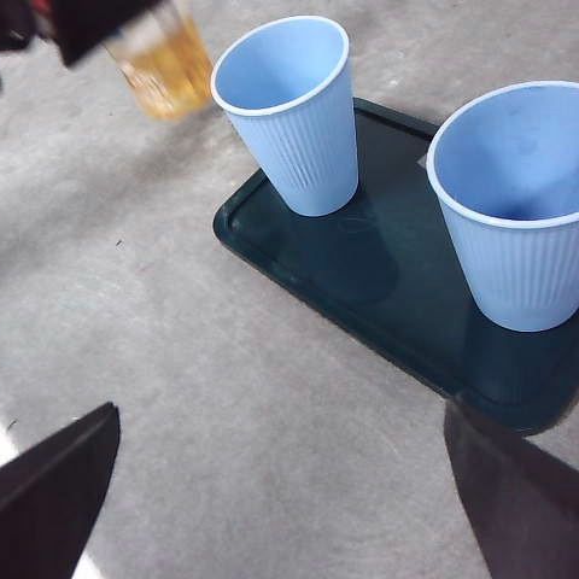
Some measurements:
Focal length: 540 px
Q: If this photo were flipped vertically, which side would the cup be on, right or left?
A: right
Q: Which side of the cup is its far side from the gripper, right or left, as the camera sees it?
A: right
